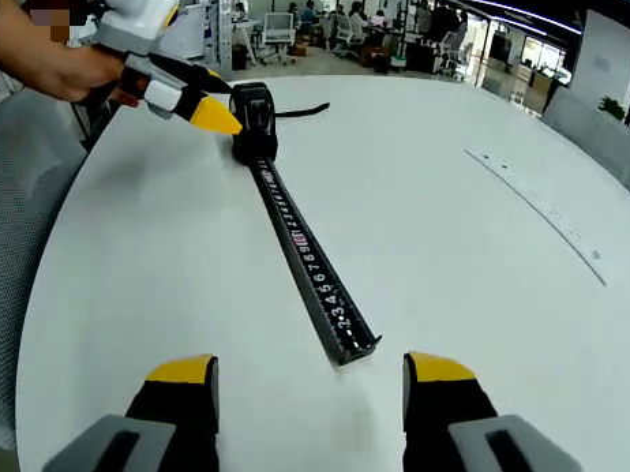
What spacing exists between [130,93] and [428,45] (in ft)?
18.089

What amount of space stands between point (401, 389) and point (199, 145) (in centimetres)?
36.3

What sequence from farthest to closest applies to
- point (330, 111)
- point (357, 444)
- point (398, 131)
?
point (330, 111) → point (398, 131) → point (357, 444)

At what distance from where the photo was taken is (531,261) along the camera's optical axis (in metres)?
0.236

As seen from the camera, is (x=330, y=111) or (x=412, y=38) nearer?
(x=330, y=111)

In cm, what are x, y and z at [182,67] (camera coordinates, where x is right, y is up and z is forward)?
(-15.2, 18.9, 26.1)

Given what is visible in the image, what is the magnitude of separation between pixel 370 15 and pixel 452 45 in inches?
69.63

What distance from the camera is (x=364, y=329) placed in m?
0.170

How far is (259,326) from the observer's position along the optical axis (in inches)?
7.13

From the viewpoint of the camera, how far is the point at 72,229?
0.737 feet

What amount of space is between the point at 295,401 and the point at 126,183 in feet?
0.980

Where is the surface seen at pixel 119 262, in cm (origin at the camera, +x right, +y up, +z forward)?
(-16.6, -2.5, 20.5)

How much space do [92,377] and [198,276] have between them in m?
0.115

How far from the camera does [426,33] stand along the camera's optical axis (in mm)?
4075

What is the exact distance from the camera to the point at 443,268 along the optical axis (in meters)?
0.226

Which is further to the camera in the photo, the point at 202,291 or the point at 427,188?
the point at 427,188

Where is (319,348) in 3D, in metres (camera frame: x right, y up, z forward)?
(0.003, -0.071, 0.173)

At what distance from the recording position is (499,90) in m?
3.850

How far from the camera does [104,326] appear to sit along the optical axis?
0.529ft

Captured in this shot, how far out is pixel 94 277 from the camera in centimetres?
19.0

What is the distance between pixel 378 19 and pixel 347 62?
1260 mm

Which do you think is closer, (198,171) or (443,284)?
(443,284)

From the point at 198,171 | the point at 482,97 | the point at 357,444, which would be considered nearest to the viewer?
the point at 357,444
